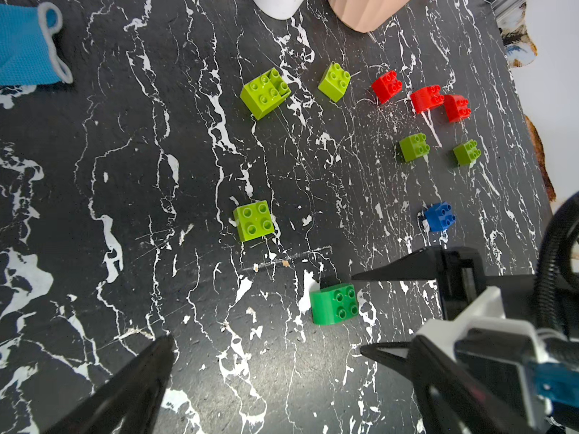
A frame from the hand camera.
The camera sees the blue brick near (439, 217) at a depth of 34.9 centimetres.
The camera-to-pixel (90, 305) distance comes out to 19.2 centimetres.
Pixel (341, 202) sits 30.6 centimetres from the camera.
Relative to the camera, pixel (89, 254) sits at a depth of 19.7 centimetres.
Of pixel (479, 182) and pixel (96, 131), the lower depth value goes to pixel (96, 131).
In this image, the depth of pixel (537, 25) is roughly 56.9 centimetres.
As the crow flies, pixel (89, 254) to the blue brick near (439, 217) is 40.7 centimetres.
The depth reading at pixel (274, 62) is 29.6 centimetres.
